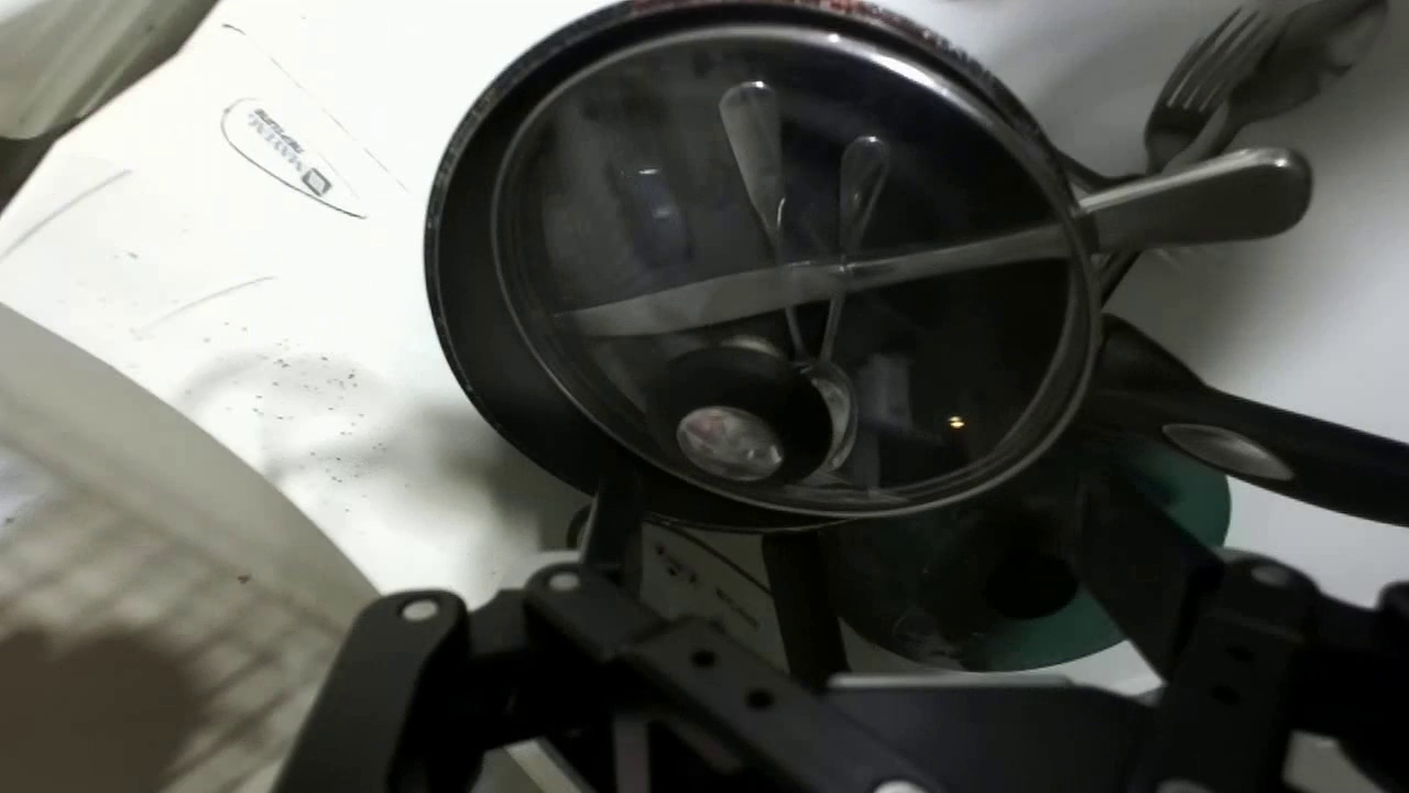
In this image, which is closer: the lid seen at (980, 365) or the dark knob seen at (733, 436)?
dark knob
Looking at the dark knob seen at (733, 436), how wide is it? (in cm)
4.9
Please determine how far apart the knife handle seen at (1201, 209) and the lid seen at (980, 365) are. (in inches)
2.9
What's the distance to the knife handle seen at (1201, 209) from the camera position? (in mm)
197
